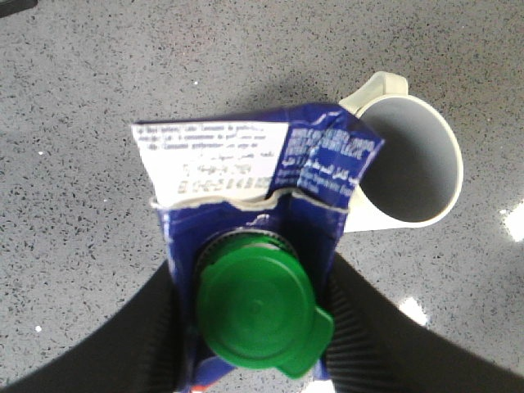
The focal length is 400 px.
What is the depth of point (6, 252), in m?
0.27
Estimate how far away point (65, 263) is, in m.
0.28
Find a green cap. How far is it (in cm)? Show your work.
Location: (260, 319)
Edges: (219, 245), (296, 377)
Span in the image = sqrt((296 - 219)**2 + (377 - 245)**2) = 153 px
Actual span ~ 3.6 cm
Depth = focal length * actual span / span in the image = 400 * 3.6 / 153 = 9.4 cm
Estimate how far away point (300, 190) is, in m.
0.10
